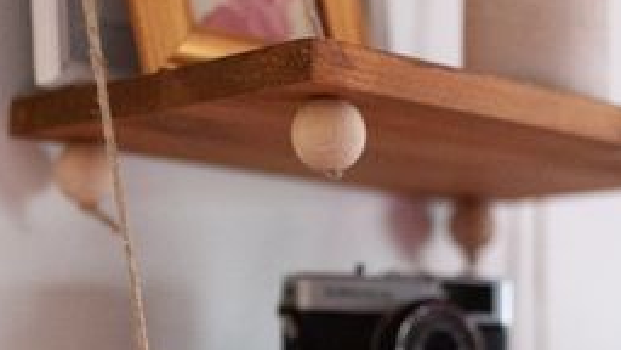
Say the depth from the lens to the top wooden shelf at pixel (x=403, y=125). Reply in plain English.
The top wooden shelf at pixel (x=403, y=125) is at a depth of 134 centimeters.

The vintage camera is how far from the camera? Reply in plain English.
Measured from the camera, the vintage camera is 138 centimeters away.

